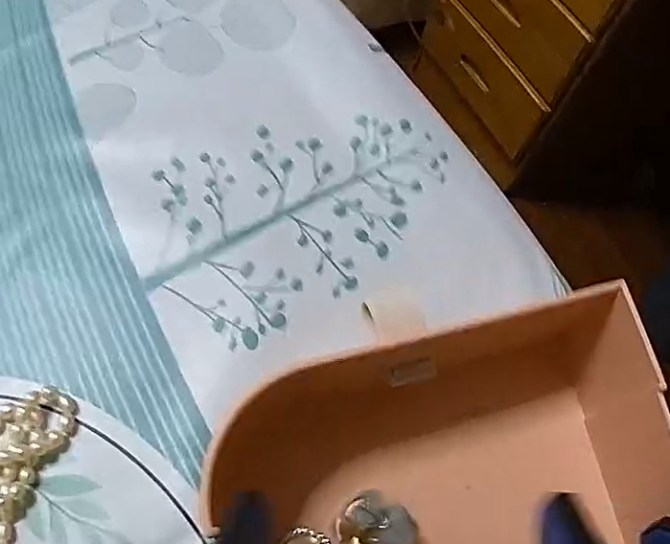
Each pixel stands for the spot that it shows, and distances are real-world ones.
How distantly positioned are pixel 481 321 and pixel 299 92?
139 mm

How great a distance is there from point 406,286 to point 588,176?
0.966 m

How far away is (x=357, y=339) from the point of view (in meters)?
0.197

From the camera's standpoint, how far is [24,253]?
0.201 m

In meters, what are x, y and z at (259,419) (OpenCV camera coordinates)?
(-0.020, 0.037, 0.146)

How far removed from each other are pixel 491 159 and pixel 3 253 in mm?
954

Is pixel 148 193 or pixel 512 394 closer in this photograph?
pixel 512 394

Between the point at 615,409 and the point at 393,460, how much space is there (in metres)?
0.074

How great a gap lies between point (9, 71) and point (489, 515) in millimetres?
281

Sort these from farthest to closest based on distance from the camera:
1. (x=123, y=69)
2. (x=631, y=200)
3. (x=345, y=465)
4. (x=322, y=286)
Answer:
(x=631, y=200), (x=123, y=69), (x=322, y=286), (x=345, y=465)

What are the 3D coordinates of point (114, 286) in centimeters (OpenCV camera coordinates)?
(-7.8, 0.3, 19.9)

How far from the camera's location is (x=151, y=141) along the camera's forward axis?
227 mm

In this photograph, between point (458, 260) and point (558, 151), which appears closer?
point (458, 260)

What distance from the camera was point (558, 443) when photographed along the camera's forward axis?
185 mm

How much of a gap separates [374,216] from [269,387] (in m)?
0.098

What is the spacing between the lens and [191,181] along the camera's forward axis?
22.0cm

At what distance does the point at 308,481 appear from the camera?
17.1 cm

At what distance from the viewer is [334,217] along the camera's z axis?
0.716 ft

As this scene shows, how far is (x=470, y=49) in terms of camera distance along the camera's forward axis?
94.7cm

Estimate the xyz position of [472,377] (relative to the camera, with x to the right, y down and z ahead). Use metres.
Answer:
(0.044, 0.034, 0.185)

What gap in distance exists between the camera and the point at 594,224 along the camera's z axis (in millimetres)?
1053

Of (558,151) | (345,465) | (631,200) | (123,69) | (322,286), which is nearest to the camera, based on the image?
(345,465)

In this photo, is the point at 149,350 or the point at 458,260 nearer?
the point at 149,350
